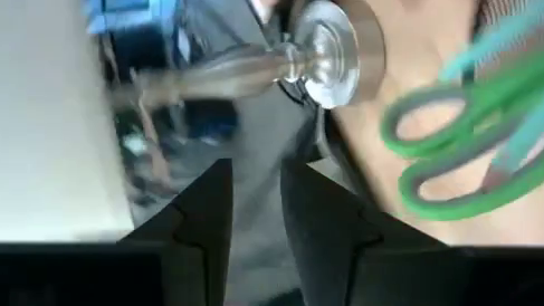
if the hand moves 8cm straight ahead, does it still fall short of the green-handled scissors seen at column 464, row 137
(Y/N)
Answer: N
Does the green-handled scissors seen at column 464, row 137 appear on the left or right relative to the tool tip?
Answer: right
